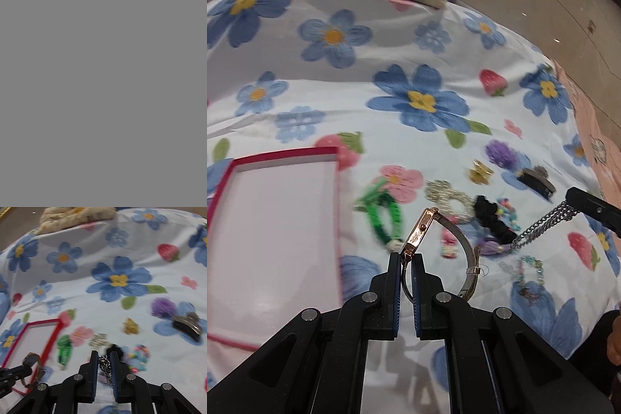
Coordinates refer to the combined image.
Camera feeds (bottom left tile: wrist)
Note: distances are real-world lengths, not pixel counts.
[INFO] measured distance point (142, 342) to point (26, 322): 21.5 inches
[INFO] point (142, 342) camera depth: 10.4 inches
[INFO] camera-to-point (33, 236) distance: 18.5 inches
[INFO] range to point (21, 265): 20.9 inches
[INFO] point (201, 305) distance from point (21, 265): 34.2 inches
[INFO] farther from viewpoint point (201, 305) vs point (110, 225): point (110, 225)
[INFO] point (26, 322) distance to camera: 20.1 inches
